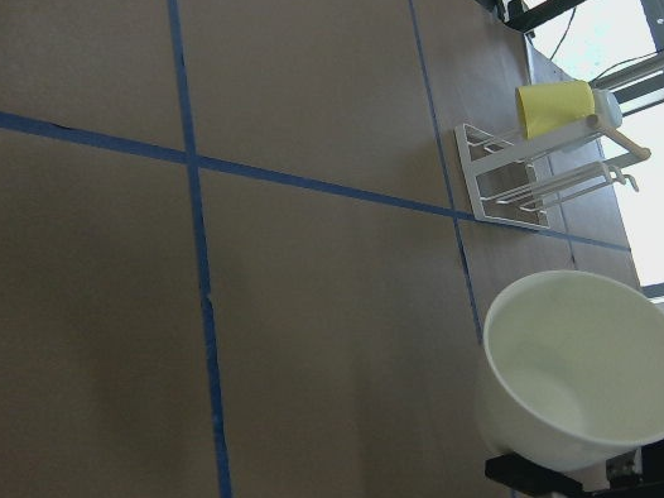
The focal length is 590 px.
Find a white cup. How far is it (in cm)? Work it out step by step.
Pixel: (587, 378)
Opposite edges: (576, 467), (599, 275)
Span in pixels = √((599 − 576)² + (467 − 275)²) = 193 px
Actual span ≈ 12.8 cm
Depth = focal length × actual span ÷ span in pixels = 590 × 12.8 ÷ 193 = 39.1 cm
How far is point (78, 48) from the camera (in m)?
0.389
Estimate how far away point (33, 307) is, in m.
0.324
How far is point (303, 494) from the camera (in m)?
0.429
